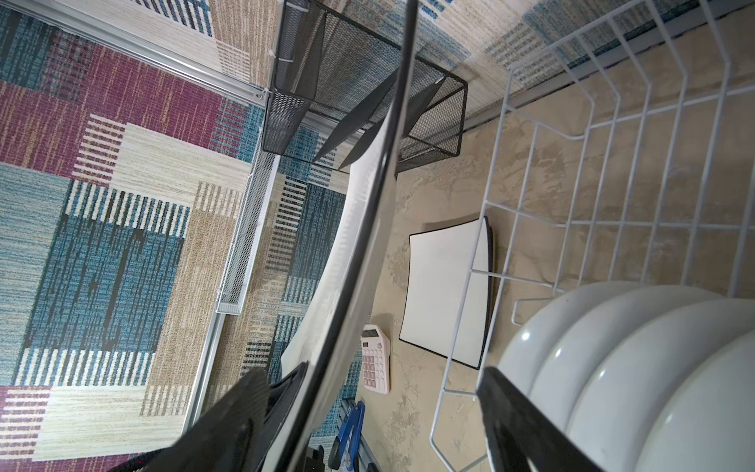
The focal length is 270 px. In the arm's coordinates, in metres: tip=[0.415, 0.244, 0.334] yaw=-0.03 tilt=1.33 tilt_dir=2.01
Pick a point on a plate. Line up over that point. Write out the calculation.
Plate: pixel (638, 377)
Where the gripper would land: (583, 395)
Offset right in the image ~ 0.025 m
Offset up in the image ~ 0.007 m
Image right, in the arm's axes = (cos(yaw), sin(yaw)) = (cos(-0.03), sin(-0.03)) = (1.000, -0.030)
Image up, in the arm's axes = (-sin(yaw), cos(yaw)) = (0.030, 1.000)
Move = offset right * image right + offset up * image up = 0.025 * (1.000, -0.030) + 0.007 * (0.030, 1.000) = (0.025, 0.006) m
New position = tip + move = (0.415, 0.244) + (0.025, 0.006) = (0.440, 0.250) m
Length of the move = sqrt(0.025**2 + 0.006**2) = 0.026 m
Lined up already (within 0.02 m)? 0.026 >= 0.02, so no
